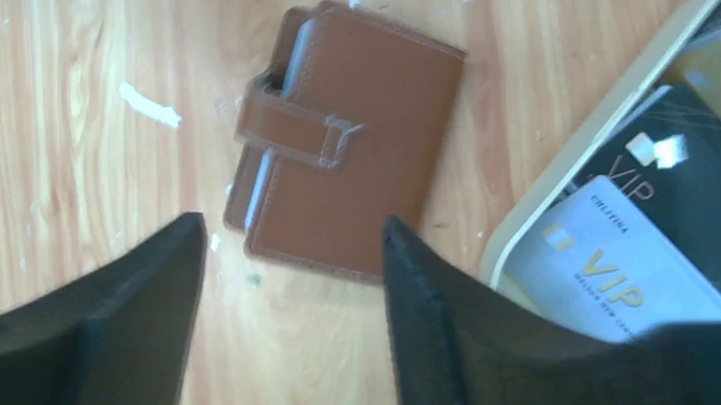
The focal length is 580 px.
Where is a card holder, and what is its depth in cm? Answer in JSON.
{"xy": [341, 137], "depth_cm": 22.3}
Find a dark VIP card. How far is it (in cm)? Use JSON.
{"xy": [672, 157], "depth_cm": 21.9}
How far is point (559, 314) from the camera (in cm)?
23.8
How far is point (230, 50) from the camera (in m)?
0.27
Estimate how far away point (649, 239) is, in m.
0.21
